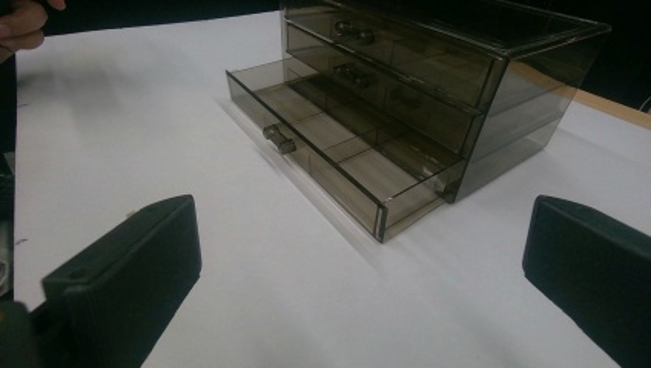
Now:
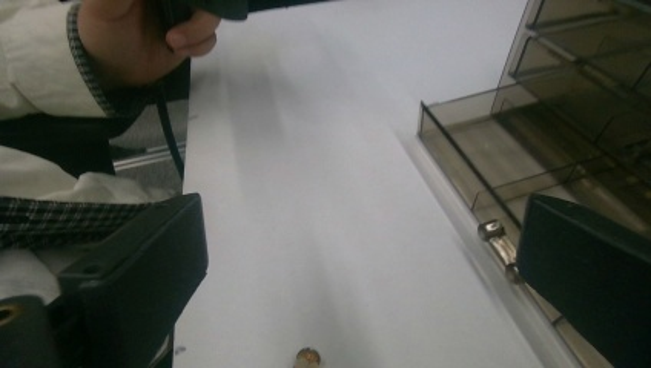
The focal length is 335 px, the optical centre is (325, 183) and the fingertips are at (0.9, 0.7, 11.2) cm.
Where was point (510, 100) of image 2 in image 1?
[294, 70]
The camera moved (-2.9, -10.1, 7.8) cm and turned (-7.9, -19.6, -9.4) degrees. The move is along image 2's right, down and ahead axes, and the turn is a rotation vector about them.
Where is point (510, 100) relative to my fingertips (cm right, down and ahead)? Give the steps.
Same point in image 1: (294, 70)
Lens distortion: small
Corrected for the turn = (294, 70) rotated by (7.9, 19.6, 9.4) degrees = (437, 16)
Disparity in y = 16 - 100 = -84 px
Pixels from centre = 16 - 183 = -167 px
Depth = (focal length * move down - pixels from centre * move ahead) / disparity = (335 * (-10.1) - (-167) * 7.8) / (-84) = (-3383.5 - (-1302.6)) / (-84) = -2080.9 / (-84) = 24.8 cm
Right of the camera = (x - centre x) * depth / focal length = (510 - 325) * 24.8 / 335 = 13.7 cm
Down from the camera = (y - centre y) * depth / focal length = (100 - 183) * 24.8 / 335 = -6.1 cm
From the fingertips = (right, down, depth) - fingertips = (13.7, -6.1, 24.8) - (0.9, 0.7, 11.2) = (12.8, -6.8, 13.6) cm
Between the fingers? no
